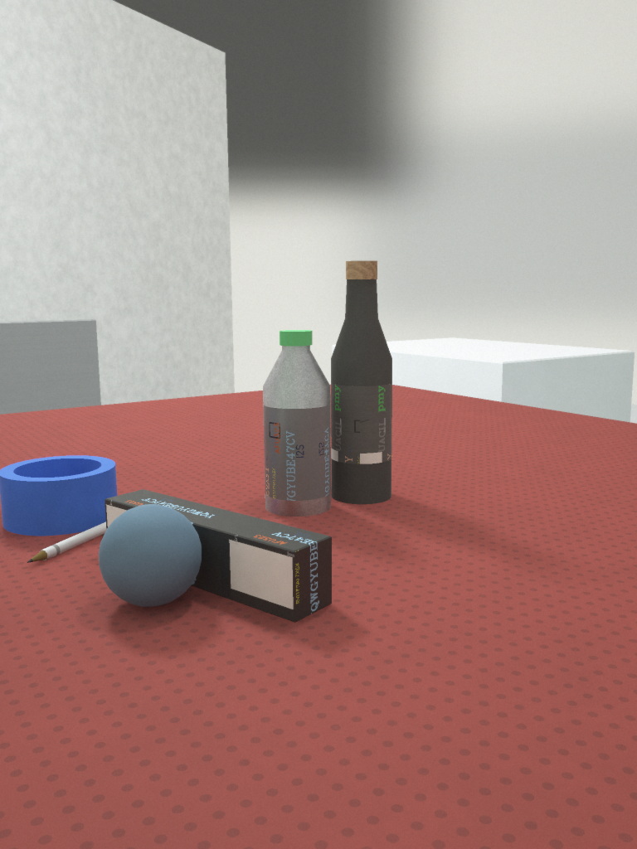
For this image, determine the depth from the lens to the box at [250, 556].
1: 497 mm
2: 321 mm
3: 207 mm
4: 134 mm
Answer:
1
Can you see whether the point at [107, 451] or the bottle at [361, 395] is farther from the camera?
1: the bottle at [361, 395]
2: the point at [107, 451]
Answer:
2
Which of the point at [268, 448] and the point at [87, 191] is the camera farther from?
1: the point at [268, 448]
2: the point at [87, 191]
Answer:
2
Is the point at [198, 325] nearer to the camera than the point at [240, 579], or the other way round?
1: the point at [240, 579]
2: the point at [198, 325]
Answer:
1
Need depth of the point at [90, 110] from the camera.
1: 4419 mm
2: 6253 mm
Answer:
1
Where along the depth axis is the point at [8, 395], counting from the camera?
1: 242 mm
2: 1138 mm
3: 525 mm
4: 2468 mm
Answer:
4
